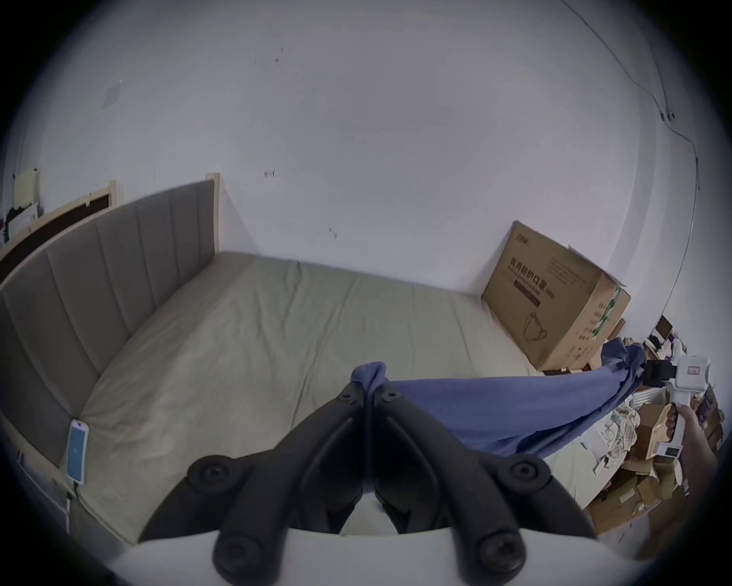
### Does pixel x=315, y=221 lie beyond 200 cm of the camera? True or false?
False.

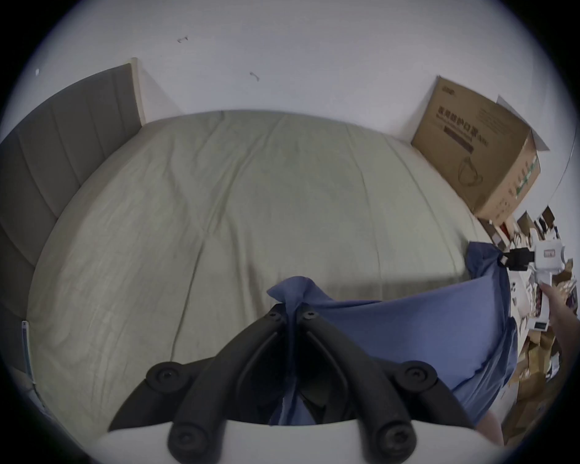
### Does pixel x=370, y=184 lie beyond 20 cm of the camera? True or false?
True.

